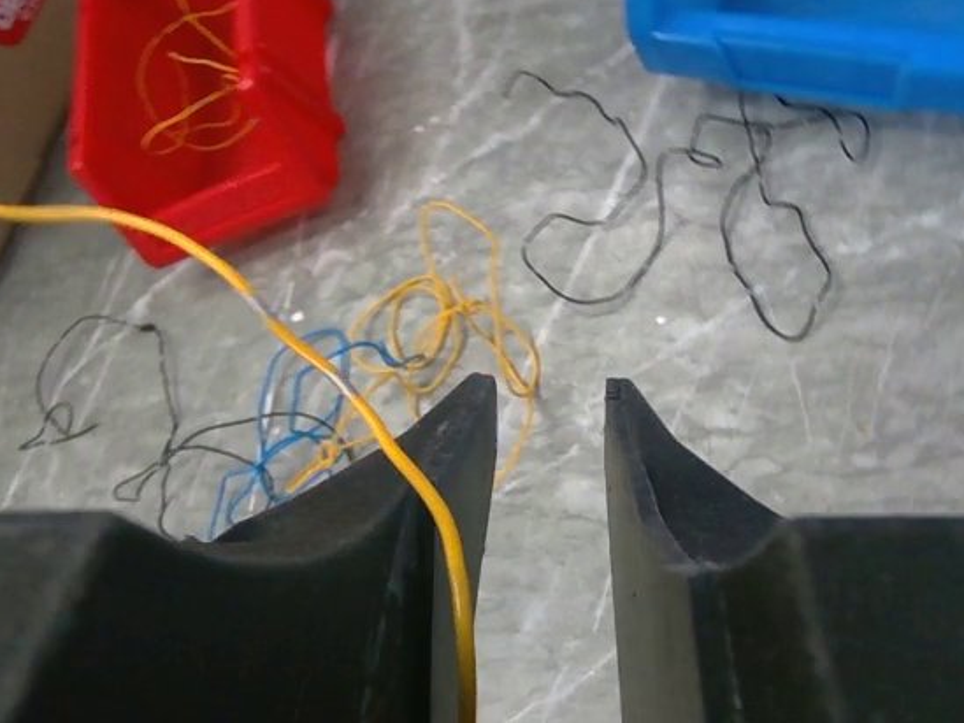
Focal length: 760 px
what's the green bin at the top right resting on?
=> the bin at the top right is actually blue, and it's resting on a grey, scuffed surface.
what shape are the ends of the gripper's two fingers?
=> tapered, narrowing to blunt tips
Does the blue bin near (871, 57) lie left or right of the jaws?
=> right
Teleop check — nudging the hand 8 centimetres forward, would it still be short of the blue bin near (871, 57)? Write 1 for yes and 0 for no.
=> 1
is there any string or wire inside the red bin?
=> yes, some yellow strands
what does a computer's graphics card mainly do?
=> renders images for the display
